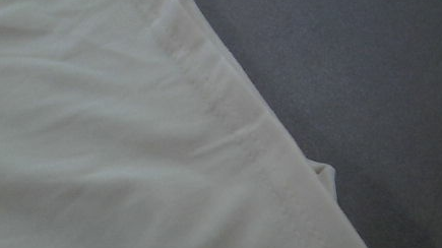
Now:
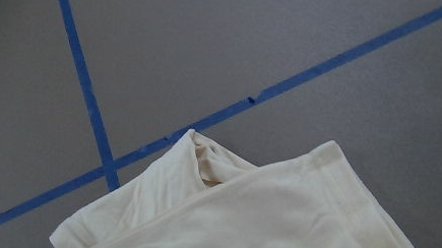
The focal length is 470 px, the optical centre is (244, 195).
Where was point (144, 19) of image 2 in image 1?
out of view
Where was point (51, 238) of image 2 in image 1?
out of view
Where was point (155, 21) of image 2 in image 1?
out of view
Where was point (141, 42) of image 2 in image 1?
out of view
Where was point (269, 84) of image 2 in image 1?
out of view
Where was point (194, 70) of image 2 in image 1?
out of view
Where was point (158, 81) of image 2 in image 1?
out of view
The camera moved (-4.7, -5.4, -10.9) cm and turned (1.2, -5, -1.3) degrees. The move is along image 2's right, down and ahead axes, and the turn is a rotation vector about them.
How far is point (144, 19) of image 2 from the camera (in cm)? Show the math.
Same point in image 1: out of view, so can't triangulate
Depth by eye ≈ 43.7 cm
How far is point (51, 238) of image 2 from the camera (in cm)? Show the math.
Same point in image 1: out of view, so can't triangulate
Depth by eye ≈ 34.0 cm
